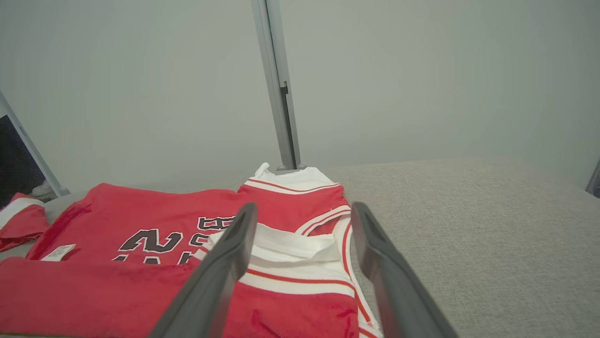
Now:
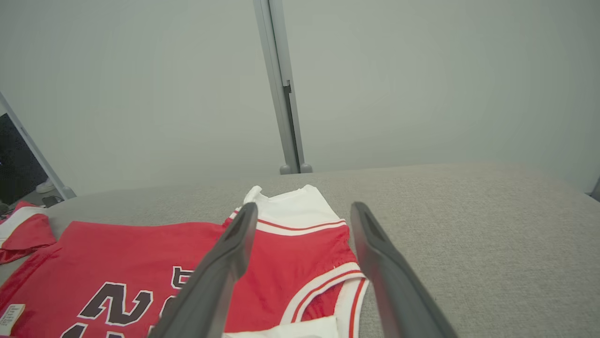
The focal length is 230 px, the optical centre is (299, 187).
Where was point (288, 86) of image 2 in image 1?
[285, 87]
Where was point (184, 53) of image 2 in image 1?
[184, 55]
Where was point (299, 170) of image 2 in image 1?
[295, 168]
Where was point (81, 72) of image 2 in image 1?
[82, 73]
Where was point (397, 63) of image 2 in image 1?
[391, 65]
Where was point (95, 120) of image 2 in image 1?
[94, 120]
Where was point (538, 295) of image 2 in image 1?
[526, 271]
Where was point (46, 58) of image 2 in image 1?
[47, 59]
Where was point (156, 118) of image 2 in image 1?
[155, 118]
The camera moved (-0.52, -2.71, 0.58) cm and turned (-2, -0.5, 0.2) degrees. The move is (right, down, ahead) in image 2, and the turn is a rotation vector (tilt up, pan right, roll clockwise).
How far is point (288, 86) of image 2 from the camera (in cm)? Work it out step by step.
Match in image 1: (285, 87)
Lens distortion: small
Corrected for the turn = (285, 87) rotated by (2, 0.5, -0.2) degrees = (286, 77)
Disparity in y = 77 - 86 = -9 px, too small to triangulate
Depth ~ 67.1 cm
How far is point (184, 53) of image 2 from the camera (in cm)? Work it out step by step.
Match in image 1: (184, 55)
Lens distortion: small
Corrected for the turn = (184, 55) rotated by (2, 0.5, -0.2) degrees = (184, 45)
Disparity in y = 45 - 53 = -8 px, too small to triangulate
Depth ~ 64.7 cm
